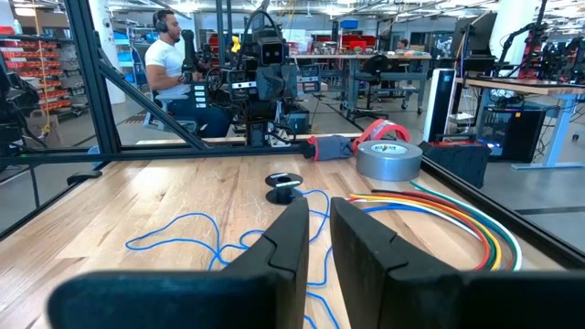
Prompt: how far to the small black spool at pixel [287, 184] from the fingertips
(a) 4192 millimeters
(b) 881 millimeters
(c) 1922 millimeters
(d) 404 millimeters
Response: (d) 404 millimeters

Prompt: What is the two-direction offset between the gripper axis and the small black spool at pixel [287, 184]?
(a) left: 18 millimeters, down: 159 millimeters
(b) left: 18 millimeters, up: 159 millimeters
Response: (a) left: 18 millimeters, down: 159 millimeters

